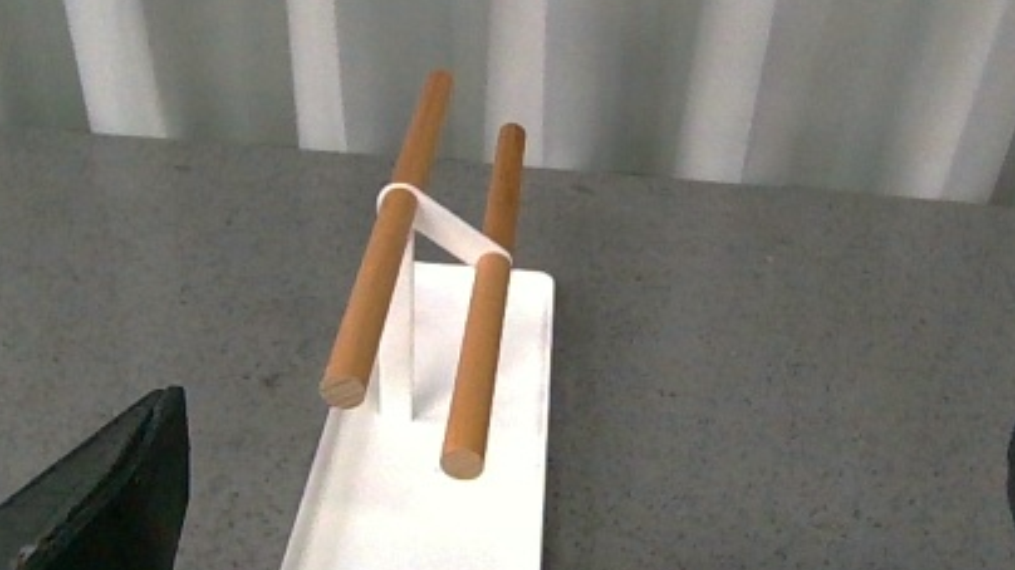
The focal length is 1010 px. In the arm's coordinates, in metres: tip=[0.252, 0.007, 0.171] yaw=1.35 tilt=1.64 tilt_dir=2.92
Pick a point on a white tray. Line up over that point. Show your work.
White tray: pixel (408, 551)
Where the gripper would land: below the picture
Gap right in the picture ≈ -0.041 m
Gap up in the picture ≈ 0.237 m
Picture right, in the arm's axes = (cos(yaw), sin(yaw)) = (cos(1.35), sin(1.35)) = (0.219, 0.976)
Picture up, in the arm's axes = (-sin(yaw), cos(yaw)) = (-0.976, 0.219)
Move = gap right · picture right + gap up · picture up = -0.041 · (0.219, 0.976) + 0.237 · (-0.976, 0.219) = (-0.240, 0.012) m
New position = tip + move = (0.252, 0.007) + (-0.240, 0.012) = (0.012, 0.019) m
Length of the move = √((-0.240)² + 0.012²) = 0.240 m
Lined up to begin with (within 0.02 m)? 0.240 ≥ 0.02, so no
